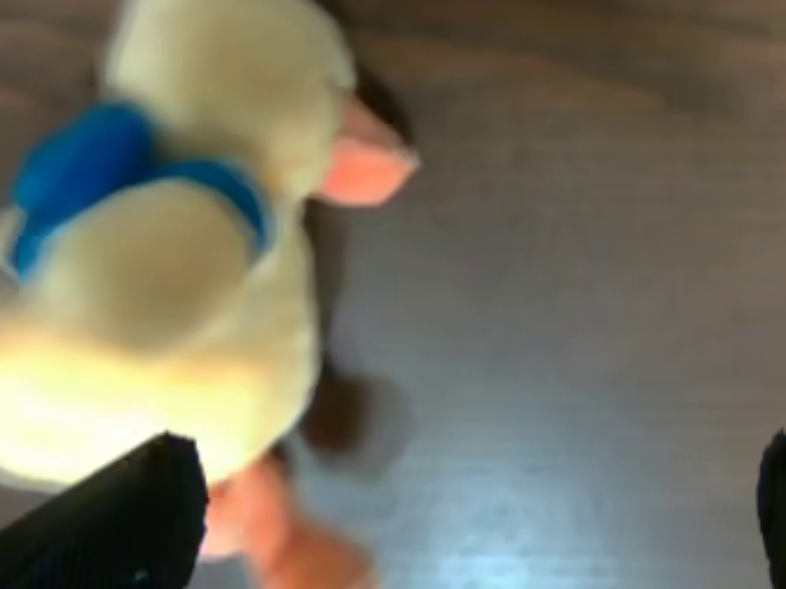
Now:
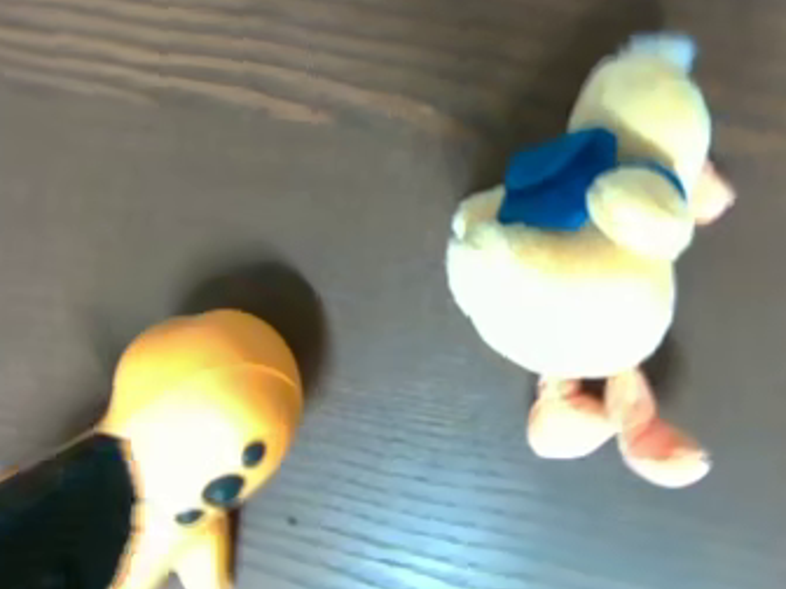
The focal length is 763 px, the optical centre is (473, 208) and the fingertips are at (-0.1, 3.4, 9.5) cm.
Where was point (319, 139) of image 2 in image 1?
out of view
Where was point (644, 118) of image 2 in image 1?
[197, 78]
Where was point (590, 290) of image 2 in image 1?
[115, 398]
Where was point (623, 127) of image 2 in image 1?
[162, 98]
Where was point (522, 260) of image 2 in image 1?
out of view
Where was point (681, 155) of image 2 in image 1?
[278, 130]
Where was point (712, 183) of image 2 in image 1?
[364, 152]
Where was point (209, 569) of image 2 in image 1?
out of view
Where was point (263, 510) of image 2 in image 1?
out of view
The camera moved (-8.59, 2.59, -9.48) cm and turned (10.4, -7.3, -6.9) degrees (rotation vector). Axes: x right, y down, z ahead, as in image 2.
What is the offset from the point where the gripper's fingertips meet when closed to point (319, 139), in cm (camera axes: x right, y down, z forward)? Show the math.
Same point in image 1: out of view, so can't triangulate
Estimated depth ≈ 30.3 cm
Right of the camera = (x - centre x) × depth / focal length = (319 - 473) × 30.3 / 763 = -6.1 cm
Down from the camera = (y - centre y) × depth / focal length = (139 - 208) × 30.3 / 763 = -2.7 cm
Offset = (right, down, depth) - fingertips = (-6.1, -2.7, 30.3) - (-0.1, 3.4, 9.5) = (-6.0, -6.1, 20.8) cm
Would the fingertips close on that exact spot? no
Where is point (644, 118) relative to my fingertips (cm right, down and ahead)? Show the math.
Same point in image 1: (197, 78)
Lens distortion: small
With the camera's turn undone = (197, 78) rotated by (-10.4, 7.3, 6.9) degrees = (315, 195)
Shift in x = 315 - 644 = -329 px
Pixels from centre = 315 - 473 = -158 px
Depth = (focal length × move right - pixels from centre × move ahead) / shift = (763 × (-8.59) - (-158) × (-9.48)) / (-329) = (-6554.17 - 1497.84) / (-329) = -8052.01 / (-329) = 24.5 cm
Right of the camera = (x - centre x) × depth / focal length = (644 - 473) × 24.5 / 763 = 5.5 cm
Down from the camera = (y - centre y) × depth / focal length = (118 - 208) × 24.5 / 763 = -2.9 cm
Offset = (right, down, depth) - fingertips = (5.5, -2.9, 24.5) - (-0.1, 3.4, 9.5) = (5.6, -6.3, 15.0) cm
Would the fingertips close on that exact spot? no
